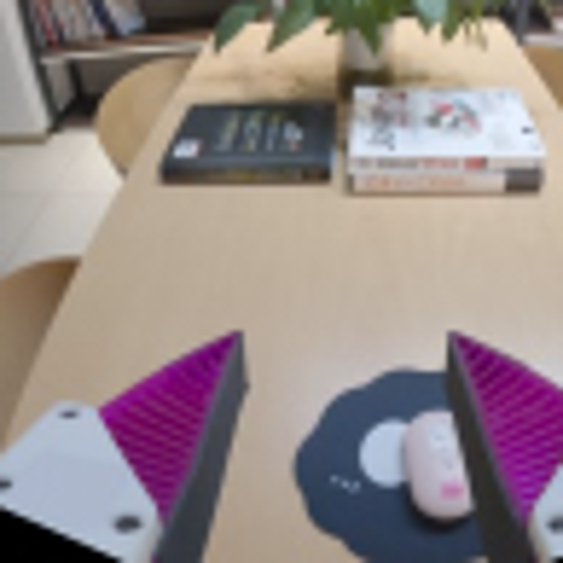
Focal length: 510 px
Query: Report the point-to-point distance between the surface at column 542, row 229 and the surface at column 304, row 496.
(A) 667 mm
(B) 427 mm
Result: B
Query: Estimate the distance from the camera to the surface at column 211, row 235.
(A) 638 mm
(B) 306 mm
Result: A
Query: Please tell me the depth of the surface at column 531, row 206 as seen from the camera.
(A) 608 mm
(B) 1239 mm
Result: A
Query: What distance separates the surface at column 124, row 275 from the camera?
(A) 1112 mm
(B) 604 mm
Result: B
Query: How far does the surface at column 542, row 229 lie from the point of view of this shot?
(A) 61 mm
(B) 578 mm
(C) 130 mm
(D) 274 mm
Result: B
Query: How far does the camera sit from the surface at column 304, row 496?
(A) 408 mm
(B) 702 mm
Result: A
Query: how far away is the surface at column 432, row 14 from the camera in this shot
(A) 1163 mm
(B) 565 mm
Result: B
